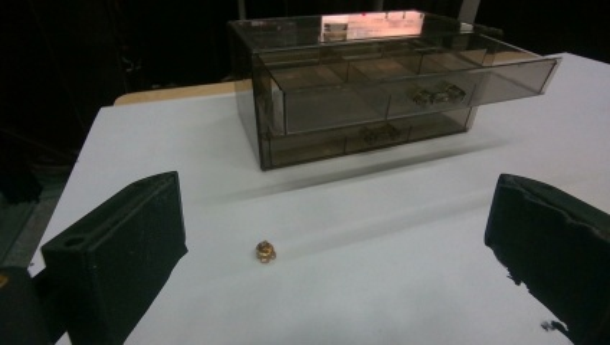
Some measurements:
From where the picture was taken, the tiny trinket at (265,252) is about 20.7 cm away.
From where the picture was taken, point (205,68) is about 178.9 cm away.
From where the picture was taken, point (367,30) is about 33.3 cm away.
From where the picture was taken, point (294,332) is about 17.0 cm away.
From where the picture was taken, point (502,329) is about 17.1 cm away.
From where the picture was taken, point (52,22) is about 107.0 cm away.
